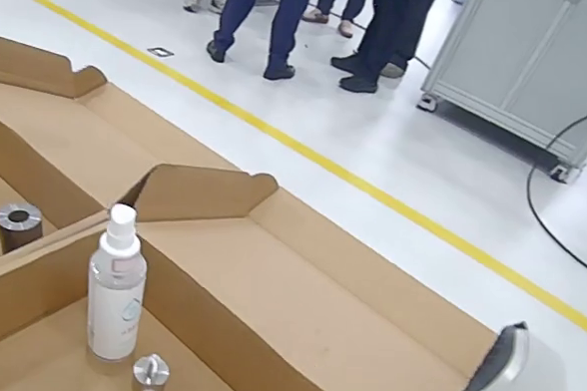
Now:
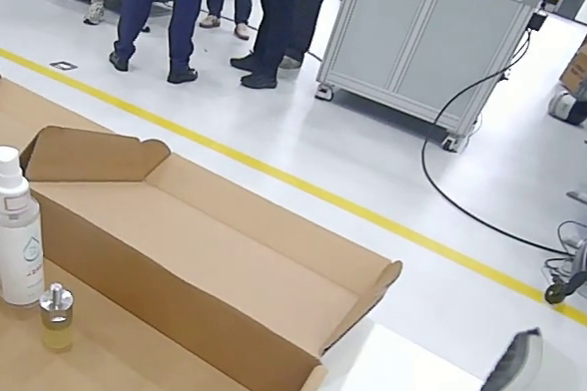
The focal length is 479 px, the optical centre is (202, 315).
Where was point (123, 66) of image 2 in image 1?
[220, 57]
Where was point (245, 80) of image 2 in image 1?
[344, 82]
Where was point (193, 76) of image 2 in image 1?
[290, 73]
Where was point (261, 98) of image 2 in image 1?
[358, 102]
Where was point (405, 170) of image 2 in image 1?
[508, 197]
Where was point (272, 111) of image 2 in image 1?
[368, 117]
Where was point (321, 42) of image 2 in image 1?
[431, 48]
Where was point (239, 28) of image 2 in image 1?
[343, 25]
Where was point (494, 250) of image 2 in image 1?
out of view
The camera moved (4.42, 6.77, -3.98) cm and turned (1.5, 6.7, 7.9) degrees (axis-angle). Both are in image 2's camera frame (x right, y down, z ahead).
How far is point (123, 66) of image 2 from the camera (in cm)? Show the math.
In image 1: (220, 57)
Lens distortion: small
Without the rotation = (220, 57) rotated by (-1.5, -6.7, -7.9) degrees = (130, 75)
Disparity in y = 75 - 66 = 9 px, too small to triangulate
Estimated depth ≈ 258.8 cm
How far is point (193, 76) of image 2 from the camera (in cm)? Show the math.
In image 1: (290, 73)
Lens distortion: small
Without the rotation = (290, 73) rotated by (-1.5, -6.7, -7.9) degrees = (200, 85)
Disparity in y = 85 - 76 = 9 px, too small to triangulate
Estimated depth ≈ 266.7 cm
